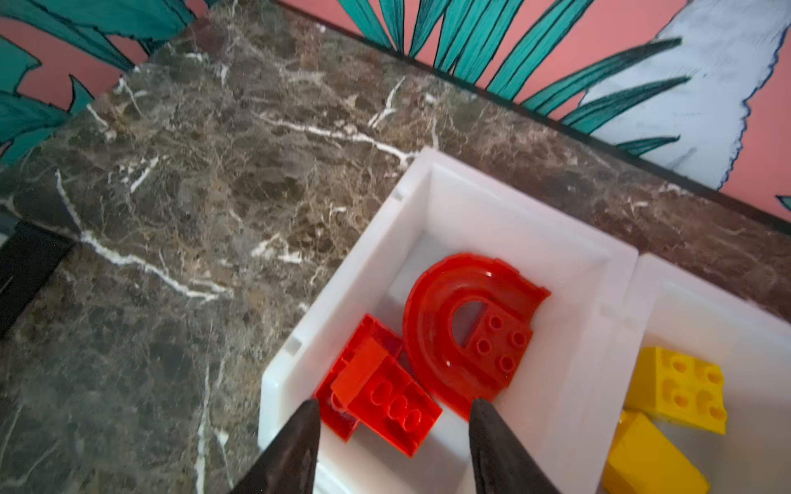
A lid slides in horizontally and hides the red lego near (375,388) only after hiding the yellow lego near (677,383). From which side of the image does it enter: right or left?
Right.
Which is horizontally closer to the left edge of the image, the yellow lego near (677,383) or the red lego near (375,388)?
The red lego.
